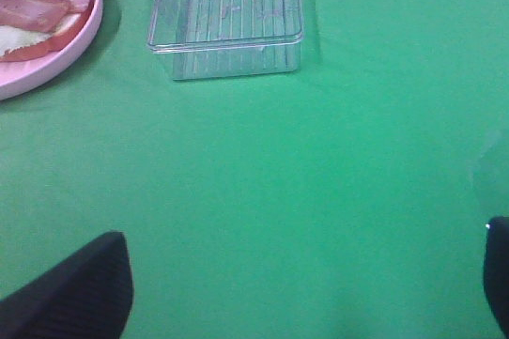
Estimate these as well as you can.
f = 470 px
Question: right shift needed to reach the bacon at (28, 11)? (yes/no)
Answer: No.

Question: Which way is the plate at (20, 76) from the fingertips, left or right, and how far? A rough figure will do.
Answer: Just about 23 centimetres left.

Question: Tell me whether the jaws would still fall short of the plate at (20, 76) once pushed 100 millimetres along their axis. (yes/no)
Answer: Yes.

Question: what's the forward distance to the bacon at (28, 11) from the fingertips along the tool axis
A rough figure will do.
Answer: Around 37 centimetres to go.

